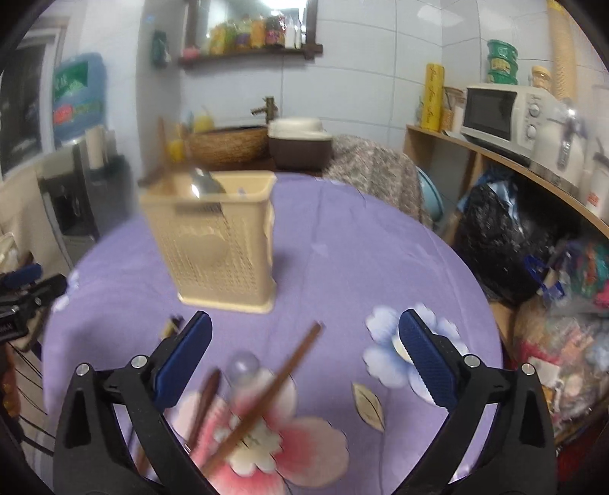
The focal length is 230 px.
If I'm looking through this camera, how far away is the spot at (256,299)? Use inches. Approx. 10.7 in.
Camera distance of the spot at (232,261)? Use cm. Approx. 23.5 cm.
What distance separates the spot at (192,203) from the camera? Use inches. Approx. 7.7 in.
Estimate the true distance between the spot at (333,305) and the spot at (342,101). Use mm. Approx. 1134 mm.
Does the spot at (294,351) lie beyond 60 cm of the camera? No.
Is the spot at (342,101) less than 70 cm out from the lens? No.
